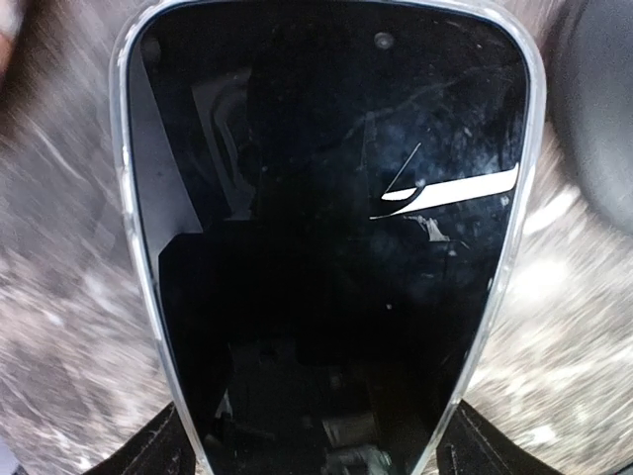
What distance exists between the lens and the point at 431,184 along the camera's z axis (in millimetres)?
61

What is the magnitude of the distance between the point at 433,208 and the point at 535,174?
7.5cm

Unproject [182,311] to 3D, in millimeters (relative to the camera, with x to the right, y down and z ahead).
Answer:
(-27, 15, 67)

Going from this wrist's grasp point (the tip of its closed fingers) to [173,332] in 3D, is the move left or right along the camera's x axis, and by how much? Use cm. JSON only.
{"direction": "left", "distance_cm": 3.2}

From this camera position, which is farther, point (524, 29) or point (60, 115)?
point (60, 115)

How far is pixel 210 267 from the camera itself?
2.56 inches

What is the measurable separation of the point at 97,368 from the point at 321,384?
0.449 feet

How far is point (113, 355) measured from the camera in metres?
0.140

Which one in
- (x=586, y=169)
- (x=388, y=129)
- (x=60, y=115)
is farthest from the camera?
(x=60, y=115)

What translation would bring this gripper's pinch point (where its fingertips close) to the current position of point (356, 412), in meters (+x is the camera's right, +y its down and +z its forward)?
(0.009, -0.012, -0.017)

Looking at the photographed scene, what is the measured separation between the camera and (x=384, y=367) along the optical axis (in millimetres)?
71

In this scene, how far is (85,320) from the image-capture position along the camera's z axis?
0.137 meters

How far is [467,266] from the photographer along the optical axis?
0.065 meters

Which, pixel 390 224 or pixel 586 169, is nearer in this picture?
pixel 390 224

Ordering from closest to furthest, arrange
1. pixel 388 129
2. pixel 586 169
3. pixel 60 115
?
1. pixel 388 129
2. pixel 586 169
3. pixel 60 115

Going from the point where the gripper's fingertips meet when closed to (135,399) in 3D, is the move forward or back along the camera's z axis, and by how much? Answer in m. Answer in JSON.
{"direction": "forward", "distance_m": 0.053}

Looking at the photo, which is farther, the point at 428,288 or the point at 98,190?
the point at 98,190

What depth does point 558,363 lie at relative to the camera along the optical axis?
122mm

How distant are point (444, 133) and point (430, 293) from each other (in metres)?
0.032

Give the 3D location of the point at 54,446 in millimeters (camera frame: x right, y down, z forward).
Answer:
(-192, 157, 173)

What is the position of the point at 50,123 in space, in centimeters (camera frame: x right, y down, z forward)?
(-11.5, -5.2, 11.5)

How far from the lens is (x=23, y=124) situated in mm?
116

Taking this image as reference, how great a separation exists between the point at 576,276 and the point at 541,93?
0.250 feet

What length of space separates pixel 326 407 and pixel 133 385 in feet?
0.390

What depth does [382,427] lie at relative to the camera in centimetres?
7.7

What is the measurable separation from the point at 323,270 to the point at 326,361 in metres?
0.022

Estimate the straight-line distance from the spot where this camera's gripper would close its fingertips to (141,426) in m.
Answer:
0.120
